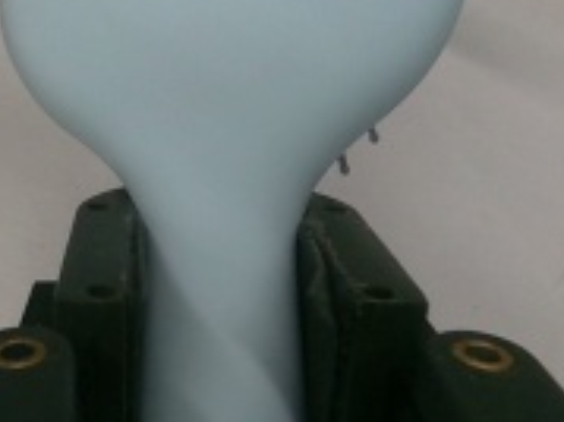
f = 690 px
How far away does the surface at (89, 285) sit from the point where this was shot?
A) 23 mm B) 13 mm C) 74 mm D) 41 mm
C

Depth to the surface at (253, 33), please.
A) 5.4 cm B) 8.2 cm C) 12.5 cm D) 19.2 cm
B

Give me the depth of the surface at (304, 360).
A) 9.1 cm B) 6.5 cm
A

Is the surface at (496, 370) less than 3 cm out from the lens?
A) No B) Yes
A

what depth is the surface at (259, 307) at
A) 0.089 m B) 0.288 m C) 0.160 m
A

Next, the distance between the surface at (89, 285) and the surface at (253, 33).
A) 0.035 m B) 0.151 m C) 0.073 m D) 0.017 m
A

